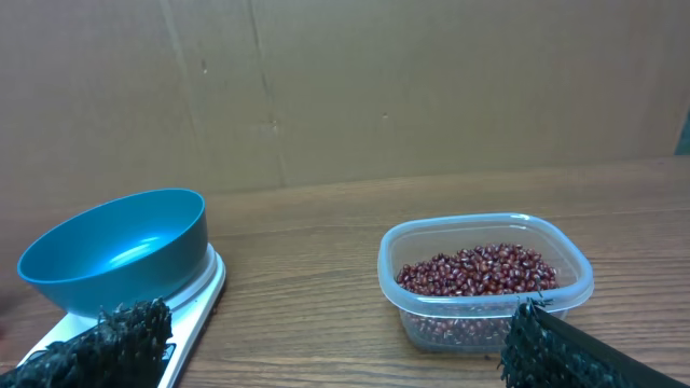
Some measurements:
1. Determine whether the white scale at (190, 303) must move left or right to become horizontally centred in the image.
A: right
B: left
A: right
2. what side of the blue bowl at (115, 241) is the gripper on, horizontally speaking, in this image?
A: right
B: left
A: right
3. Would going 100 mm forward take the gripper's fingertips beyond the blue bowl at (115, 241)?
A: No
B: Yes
A: No
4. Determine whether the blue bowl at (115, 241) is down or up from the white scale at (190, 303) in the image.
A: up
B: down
A: up
